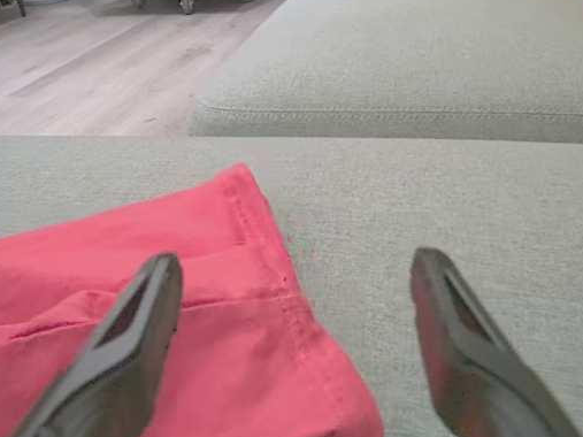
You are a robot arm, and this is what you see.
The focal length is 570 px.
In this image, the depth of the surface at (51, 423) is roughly 7.1 cm.
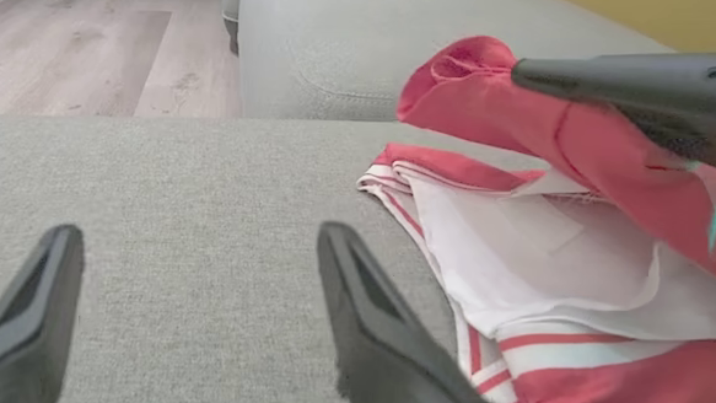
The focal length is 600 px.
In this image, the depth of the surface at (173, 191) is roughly 32.1 cm.
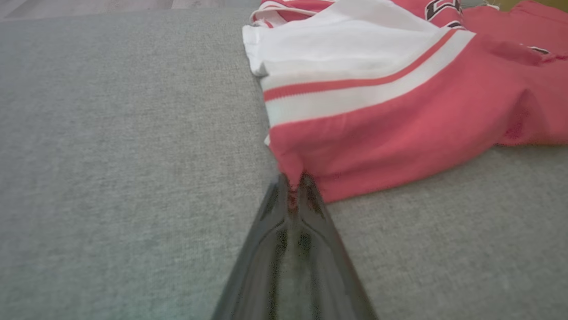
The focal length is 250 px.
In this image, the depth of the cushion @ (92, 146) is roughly 11.0 cm.
